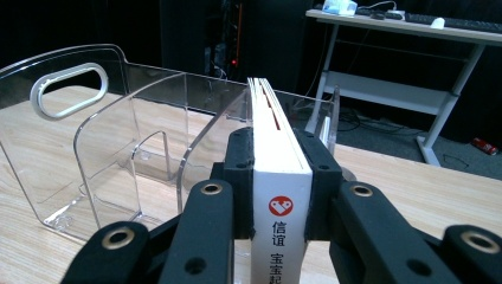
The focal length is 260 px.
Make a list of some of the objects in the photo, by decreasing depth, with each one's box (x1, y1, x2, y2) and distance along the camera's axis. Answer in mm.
red object: [471, 137, 498, 155]; 1742 mm
white desk: [307, 9, 502, 166]; 1539 mm
black keyboard: [355, 8, 403, 20]; 1253 mm
white computer mouse: [430, 18, 445, 30]; 1095 mm
black keyboard: [405, 13, 502, 34]; 1087 mm
white desk: [0, 86, 502, 284]; 320 mm
clear plastic organizer: [0, 45, 337, 239]; 180 mm

